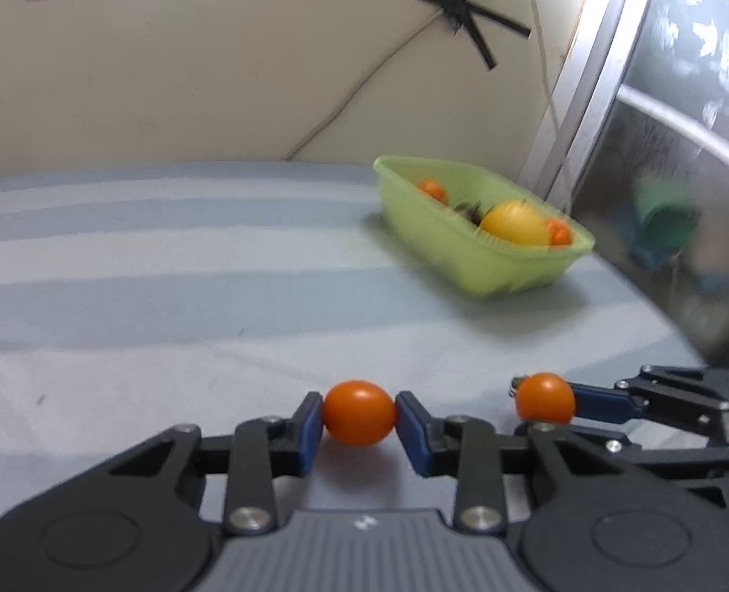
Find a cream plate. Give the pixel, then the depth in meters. The camera can't see the cream plate from here.
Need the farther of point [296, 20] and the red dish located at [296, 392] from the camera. The camera can't see the red dish from here.
I'd like to know the distance between point [436, 232] and point [450, 398]. 0.13 m
